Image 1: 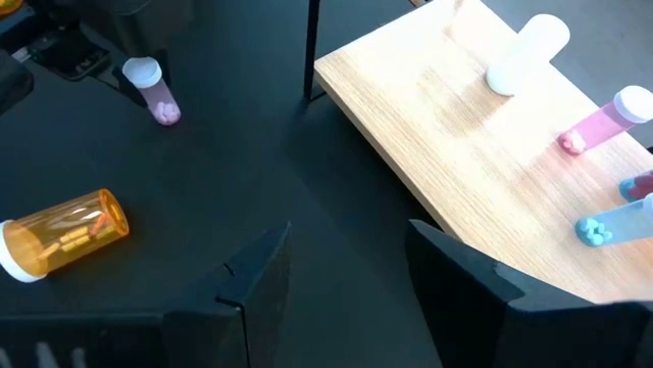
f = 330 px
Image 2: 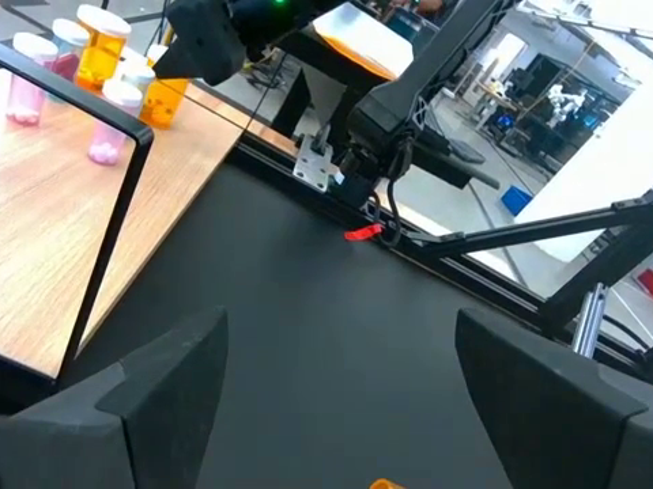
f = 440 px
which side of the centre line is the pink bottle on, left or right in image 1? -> right
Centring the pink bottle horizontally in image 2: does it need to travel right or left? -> right
